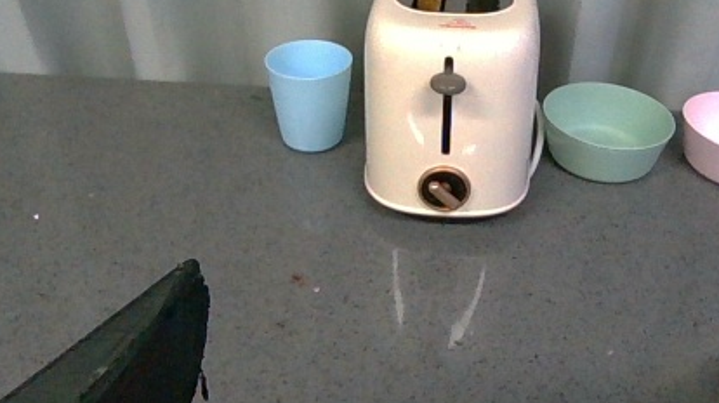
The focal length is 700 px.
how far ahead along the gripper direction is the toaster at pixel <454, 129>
Around 0.36 m
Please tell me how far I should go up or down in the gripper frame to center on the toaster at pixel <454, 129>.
Down by 0.17 m
